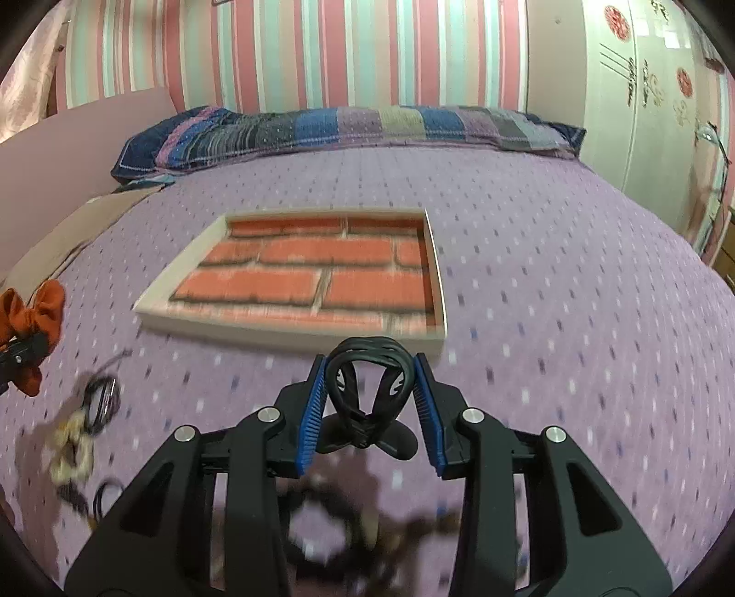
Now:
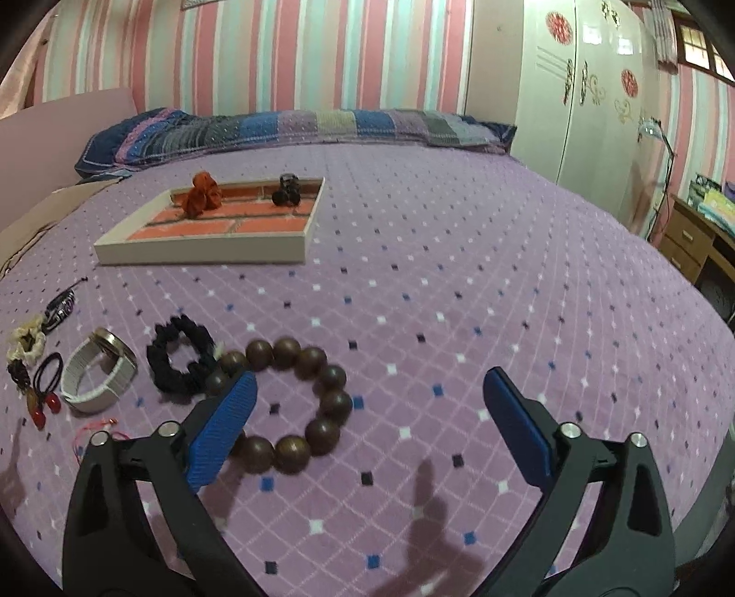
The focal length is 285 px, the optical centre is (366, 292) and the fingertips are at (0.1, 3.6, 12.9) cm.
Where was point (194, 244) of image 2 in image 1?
[284, 336]
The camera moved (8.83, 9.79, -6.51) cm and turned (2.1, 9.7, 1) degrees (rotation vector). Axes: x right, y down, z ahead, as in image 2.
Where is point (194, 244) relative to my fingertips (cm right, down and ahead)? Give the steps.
Match in image 1: (284, 336)
Lens distortion: too large to triangulate
Estimated depth ≈ 27.6 cm
Right of the camera ≈ -19.5 cm
Down from the camera ≈ -5.5 cm
Offset = (right, down, depth) - fingertips = (-19.5, -5.5, 27.6) - (0.1, 3.6, 12.9) = (-19.6, -9.1, 14.7) cm
If I closed now, would that point be between the fingertips? no
